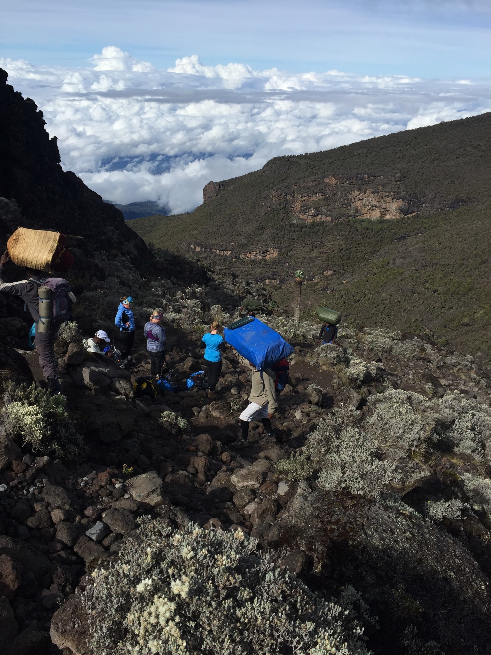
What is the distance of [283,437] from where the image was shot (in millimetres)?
6348

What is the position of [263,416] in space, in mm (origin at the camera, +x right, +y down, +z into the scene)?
(272, 1324, 6008)

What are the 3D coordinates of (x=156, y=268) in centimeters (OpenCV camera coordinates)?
(-481, -316, 2184)

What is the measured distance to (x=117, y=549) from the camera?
301 centimetres

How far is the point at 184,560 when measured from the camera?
2436mm

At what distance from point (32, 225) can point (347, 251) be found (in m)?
63.2

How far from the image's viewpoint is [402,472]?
5574mm

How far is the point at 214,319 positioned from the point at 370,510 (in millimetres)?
10536

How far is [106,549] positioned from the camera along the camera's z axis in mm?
3072

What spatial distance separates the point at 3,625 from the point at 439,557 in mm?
3049

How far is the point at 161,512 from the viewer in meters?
3.47

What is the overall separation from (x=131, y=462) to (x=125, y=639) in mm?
2554

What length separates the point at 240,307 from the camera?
61.2 ft

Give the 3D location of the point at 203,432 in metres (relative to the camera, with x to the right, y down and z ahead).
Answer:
(-0.65, 1.63, 6.30)

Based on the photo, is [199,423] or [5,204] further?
[5,204]

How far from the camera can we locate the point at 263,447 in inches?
237

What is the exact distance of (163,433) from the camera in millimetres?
5637

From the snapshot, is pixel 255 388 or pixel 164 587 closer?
pixel 164 587

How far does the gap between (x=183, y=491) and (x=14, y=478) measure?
166 cm

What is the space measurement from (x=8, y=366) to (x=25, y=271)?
125 cm

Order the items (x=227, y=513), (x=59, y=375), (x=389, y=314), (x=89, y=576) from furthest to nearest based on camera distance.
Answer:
(x=389, y=314)
(x=59, y=375)
(x=227, y=513)
(x=89, y=576)

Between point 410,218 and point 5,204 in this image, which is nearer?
point 5,204

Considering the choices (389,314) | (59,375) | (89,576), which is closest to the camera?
(89,576)
